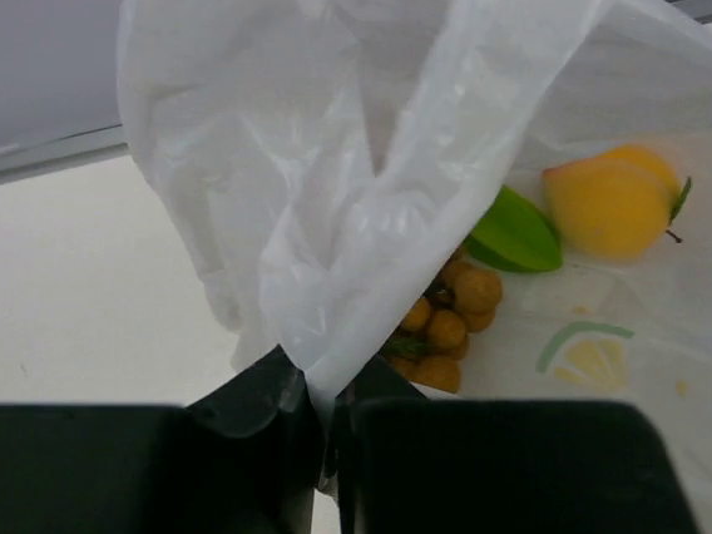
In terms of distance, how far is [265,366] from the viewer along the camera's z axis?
3.88 inches

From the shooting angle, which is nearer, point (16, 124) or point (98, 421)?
point (98, 421)

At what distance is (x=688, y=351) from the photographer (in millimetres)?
339

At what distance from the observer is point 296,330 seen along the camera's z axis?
0.352 feet

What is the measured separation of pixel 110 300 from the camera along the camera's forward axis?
0.43m

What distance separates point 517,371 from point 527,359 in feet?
0.04

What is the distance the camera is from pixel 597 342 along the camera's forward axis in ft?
1.15

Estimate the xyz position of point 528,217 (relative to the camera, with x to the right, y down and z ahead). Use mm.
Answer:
(122, -35, 347)

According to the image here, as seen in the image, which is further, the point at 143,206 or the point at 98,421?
the point at 143,206

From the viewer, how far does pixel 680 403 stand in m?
0.33

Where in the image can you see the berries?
[448,321]

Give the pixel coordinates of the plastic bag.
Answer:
(330, 146)

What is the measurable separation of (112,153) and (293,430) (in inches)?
19.18

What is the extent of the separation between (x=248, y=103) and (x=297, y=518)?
5.97 inches

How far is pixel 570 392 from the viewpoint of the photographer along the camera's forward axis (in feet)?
1.13

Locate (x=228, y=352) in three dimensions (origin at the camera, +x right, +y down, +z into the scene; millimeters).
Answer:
(-102, 69, 391)

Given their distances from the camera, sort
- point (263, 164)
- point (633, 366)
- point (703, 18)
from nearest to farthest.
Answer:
point (263, 164), point (633, 366), point (703, 18)

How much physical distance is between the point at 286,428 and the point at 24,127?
54.6 cm

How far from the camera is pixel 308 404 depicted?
90 mm
